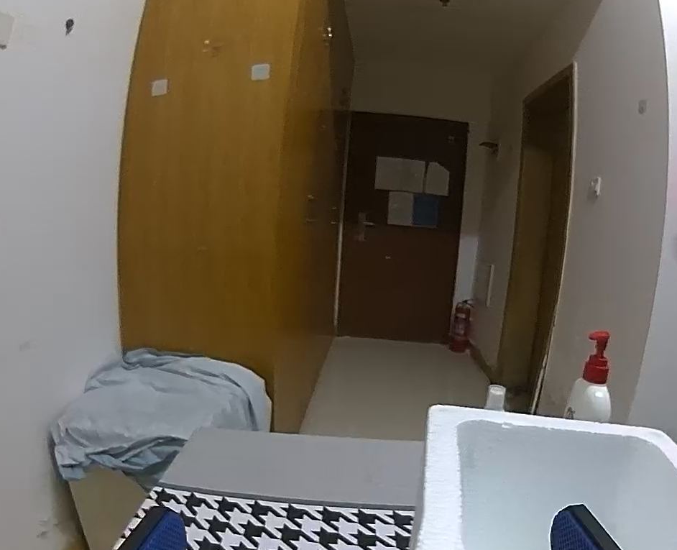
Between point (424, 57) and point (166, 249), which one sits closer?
point (166, 249)

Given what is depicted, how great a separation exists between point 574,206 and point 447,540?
2.139 meters

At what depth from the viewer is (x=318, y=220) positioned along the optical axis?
2482 millimetres

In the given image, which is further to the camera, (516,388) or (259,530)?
(516,388)

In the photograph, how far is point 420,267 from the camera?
3.880 meters

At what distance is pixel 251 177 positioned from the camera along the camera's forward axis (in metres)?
1.386

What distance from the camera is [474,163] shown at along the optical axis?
12.257 ft

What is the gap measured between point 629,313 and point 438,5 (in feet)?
7.511

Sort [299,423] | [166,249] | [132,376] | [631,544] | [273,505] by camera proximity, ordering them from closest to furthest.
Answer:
[631,544]
[273,505]
[132,376]
[166,249]
[299,423]

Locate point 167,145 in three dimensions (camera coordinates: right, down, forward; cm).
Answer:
(-57.3, -46.4, 139.3)

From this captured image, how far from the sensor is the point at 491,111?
356.7cm

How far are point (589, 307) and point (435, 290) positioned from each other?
7.241 feet

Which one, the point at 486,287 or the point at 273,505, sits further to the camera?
the point at 486,287

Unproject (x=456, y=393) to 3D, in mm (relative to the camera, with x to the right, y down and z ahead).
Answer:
(764, 754, 2725)

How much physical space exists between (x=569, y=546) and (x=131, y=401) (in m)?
1.289

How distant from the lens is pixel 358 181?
3.848 metres

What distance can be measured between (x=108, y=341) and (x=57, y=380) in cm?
31.6

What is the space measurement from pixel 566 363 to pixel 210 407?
62.38 inches

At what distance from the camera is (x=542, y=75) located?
2.365 meters

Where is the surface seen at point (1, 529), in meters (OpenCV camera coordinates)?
(-0.870, 0.554, 0.728)

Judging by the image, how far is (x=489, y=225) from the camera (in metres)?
3.446

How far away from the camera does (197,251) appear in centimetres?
142.5

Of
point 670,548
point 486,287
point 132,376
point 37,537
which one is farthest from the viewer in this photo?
point 486,287
